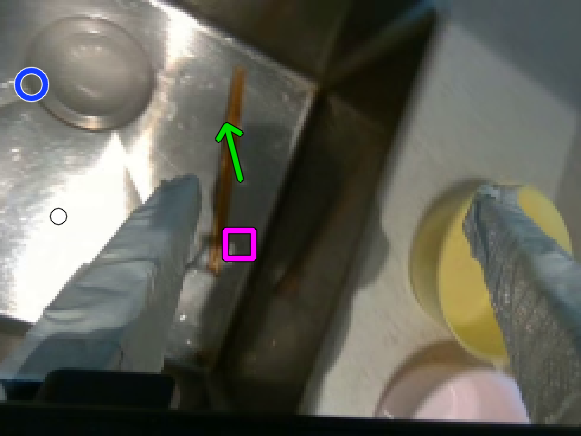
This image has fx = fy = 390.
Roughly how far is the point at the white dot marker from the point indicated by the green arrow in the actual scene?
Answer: 20.6 cm.
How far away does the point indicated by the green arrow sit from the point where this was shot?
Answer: 46.3 cm.
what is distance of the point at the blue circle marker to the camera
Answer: 40.3 cm.
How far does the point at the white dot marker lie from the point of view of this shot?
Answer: 41.0 cm.
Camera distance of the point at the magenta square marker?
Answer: 46.3 cm.
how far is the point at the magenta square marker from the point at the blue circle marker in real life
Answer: 27.2 cm.
